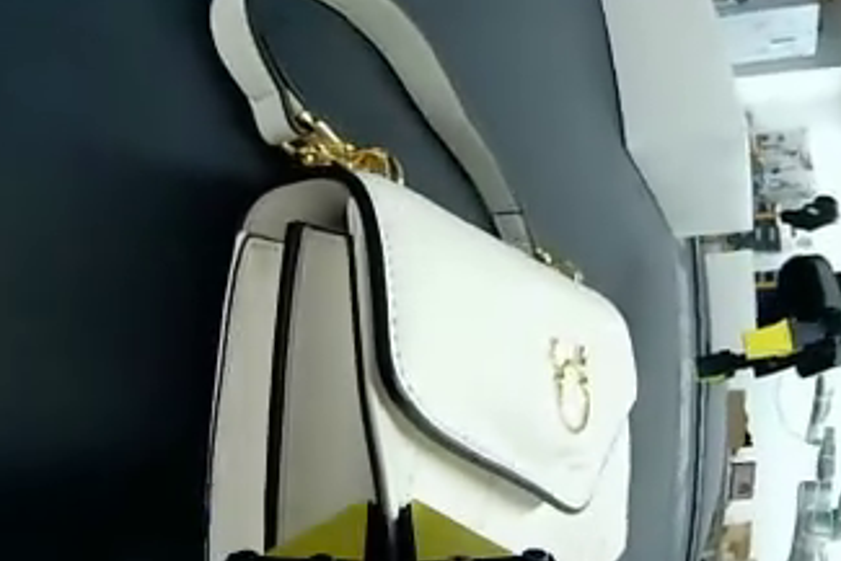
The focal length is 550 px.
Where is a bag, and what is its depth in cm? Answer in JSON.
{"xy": [415, 358], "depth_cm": 11.6}
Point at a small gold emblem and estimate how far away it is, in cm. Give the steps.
Location: (570, 358)
Edges: (567, 343), (577, 433)
Size in pixels = √((577 - 567)² + (433 - 343)²) = 91 px
True size ≈ 3.0 cm
Depth = focal length × true size / size in pixels = 550 × 3.0 / 91 = 18.1 cm
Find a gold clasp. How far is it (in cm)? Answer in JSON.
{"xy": [316, 148], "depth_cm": 16.0}
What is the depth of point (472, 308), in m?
0.136
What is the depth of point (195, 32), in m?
0.137
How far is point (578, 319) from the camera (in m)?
0.186
